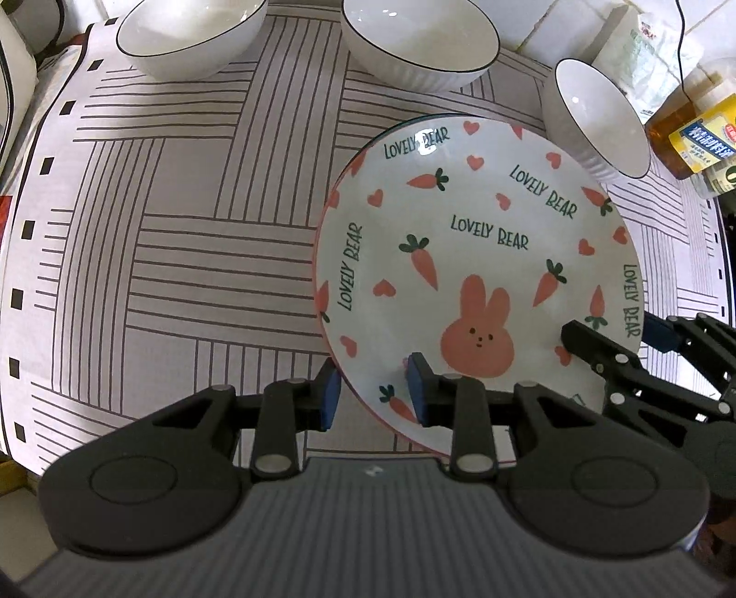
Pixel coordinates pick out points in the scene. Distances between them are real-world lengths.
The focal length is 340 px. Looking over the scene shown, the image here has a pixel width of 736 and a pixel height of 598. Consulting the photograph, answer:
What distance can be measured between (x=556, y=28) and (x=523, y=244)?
0.777 ft

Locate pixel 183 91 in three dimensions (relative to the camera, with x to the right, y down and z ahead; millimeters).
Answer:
(-139, -147, 190)

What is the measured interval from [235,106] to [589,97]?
28.5cm

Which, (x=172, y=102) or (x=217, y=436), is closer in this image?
(x=217, y=436)

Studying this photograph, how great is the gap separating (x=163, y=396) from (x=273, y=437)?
137 millimetres

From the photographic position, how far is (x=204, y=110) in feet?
0.630

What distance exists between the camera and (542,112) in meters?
0.254

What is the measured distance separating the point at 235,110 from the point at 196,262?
10.8 centimetres

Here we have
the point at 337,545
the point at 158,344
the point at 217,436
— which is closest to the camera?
the point at 337,545

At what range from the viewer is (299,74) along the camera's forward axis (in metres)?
0.210

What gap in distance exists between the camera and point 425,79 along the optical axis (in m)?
0.191

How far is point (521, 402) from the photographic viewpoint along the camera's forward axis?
82 mm

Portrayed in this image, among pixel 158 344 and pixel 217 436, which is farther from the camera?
pixel 158 344

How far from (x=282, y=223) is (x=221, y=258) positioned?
0.133 feet

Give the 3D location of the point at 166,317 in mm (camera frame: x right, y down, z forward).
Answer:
(-119, 15, 170)

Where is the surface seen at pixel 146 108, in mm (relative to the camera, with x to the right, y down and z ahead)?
(-167, -135, 183)

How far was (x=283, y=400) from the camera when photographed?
0.087 metres

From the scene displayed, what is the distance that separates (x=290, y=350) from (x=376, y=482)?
0.440 ft

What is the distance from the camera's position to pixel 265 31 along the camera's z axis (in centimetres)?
20.8

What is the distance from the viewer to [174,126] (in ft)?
0.612

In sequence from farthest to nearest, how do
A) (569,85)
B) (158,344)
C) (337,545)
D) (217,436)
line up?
(569,85), (158,344), (217,436), (337,545)

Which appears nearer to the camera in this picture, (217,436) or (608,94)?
(217,436)

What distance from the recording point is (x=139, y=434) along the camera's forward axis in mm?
60
